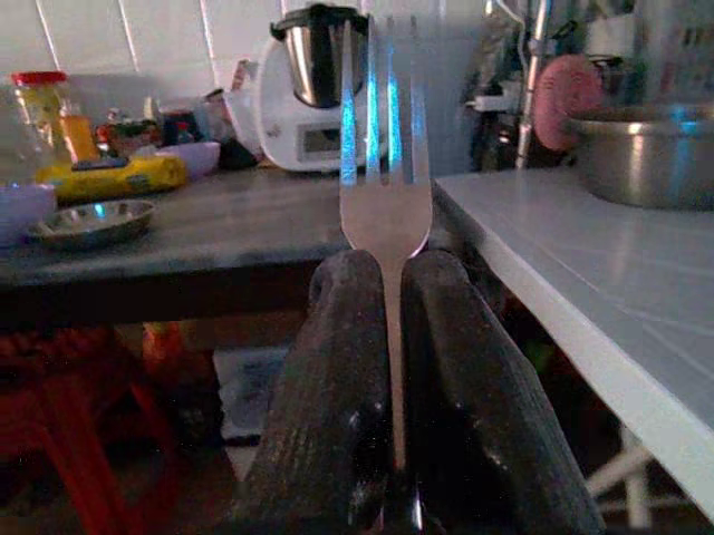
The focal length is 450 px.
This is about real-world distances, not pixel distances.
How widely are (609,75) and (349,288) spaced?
0.846 m

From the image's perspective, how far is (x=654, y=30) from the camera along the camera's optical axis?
717 mm

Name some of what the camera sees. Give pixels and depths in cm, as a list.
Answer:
- fork (386, 188): 12.2 cm

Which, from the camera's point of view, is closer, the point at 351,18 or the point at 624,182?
the point at 624,182

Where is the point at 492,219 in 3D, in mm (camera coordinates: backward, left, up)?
(-546, -169, 51)

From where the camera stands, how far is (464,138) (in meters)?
1.080

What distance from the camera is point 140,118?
41.01 inches

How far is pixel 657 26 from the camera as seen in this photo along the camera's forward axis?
709mm

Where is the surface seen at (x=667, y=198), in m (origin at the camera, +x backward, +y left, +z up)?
(-0.516, -0.362, 0.071)

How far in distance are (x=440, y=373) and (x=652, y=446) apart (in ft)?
0.757

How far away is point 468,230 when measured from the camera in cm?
58.4

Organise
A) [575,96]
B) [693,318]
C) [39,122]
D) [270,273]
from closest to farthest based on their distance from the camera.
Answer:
[693,318] → [270,273] → [575,96] → [39,122]

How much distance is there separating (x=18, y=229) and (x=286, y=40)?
21.18 inches

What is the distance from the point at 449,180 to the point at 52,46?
89.3 centimetres

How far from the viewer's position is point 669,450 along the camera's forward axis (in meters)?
0.217

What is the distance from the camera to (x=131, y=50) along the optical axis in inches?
38.76

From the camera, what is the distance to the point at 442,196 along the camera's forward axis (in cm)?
71.3

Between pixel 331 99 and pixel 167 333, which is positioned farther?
pixel 167 333
